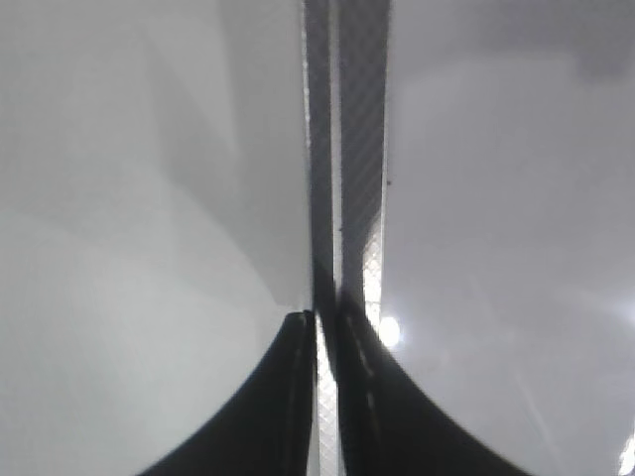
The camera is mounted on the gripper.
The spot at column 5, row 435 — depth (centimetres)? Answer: ~17.3 cm
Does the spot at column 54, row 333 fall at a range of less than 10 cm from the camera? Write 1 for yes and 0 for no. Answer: 0
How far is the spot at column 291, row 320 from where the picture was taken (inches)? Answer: ~4.3 in
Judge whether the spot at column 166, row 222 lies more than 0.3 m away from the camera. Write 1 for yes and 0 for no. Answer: 0
